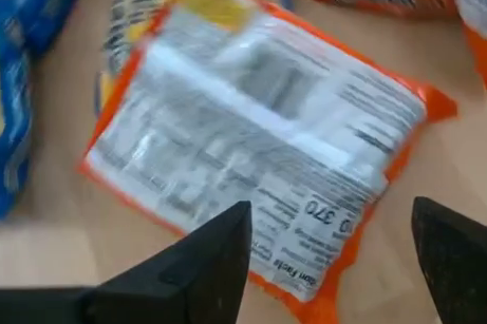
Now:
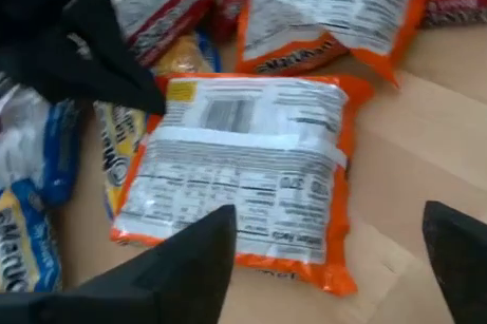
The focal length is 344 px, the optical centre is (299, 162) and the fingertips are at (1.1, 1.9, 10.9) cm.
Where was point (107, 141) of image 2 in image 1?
[118, 13]
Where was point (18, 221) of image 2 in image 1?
out of view
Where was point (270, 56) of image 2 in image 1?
out of view
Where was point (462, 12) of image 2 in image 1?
out of view
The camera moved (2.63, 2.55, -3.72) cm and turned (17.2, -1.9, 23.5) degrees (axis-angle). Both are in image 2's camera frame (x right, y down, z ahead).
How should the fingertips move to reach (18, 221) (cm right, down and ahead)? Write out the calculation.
Match in image 1: out of view, so can't triangulate
Estimated depth ~ 22.7 cm
Right of the camera ~ -18.8 cm
Down from the camera ~ 3.9 cm
From the fingertips = (right, down, depth) - fingertips = (-18.8, 3.9, 22.7) - (1.1, 1.9, 10.9) = (-19.9, 2.0, 11.8) cm
Between the fingers? no
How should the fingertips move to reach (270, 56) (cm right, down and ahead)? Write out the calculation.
Match in image 1: out of view, so can't triangulate
Estimated depth ~ 23.5 cm
Right of the camera = (x - centre x) * depth / focal length = (270 - 299) * 23.5 / 344 = -2.0 cm
Down from the camera = (y - centre y) * depth / focal length = (56 - 162) * 23.5 / 344 = -7.2 cm
From the fingertips = (right, down, depth) - fingertips = (-2.0, -7.2, 23.5) - (1.1, 1.9, 10.9) = (-3.1, -9.1, 12.6) cm
Between the fingers? no
